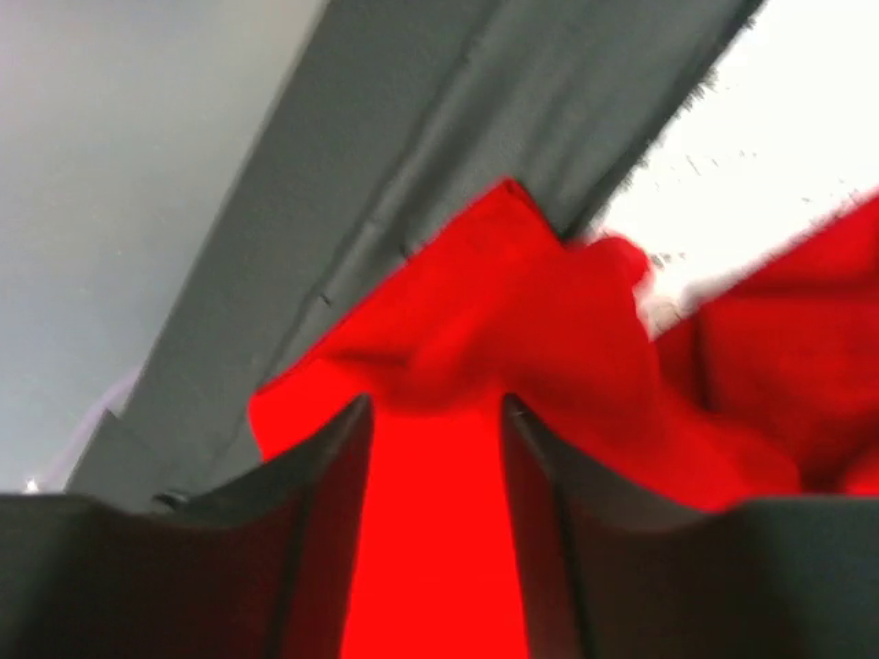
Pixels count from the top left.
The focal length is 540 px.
Q: how far are the fingertips from the red cloth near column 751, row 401? 9.9 centimeters
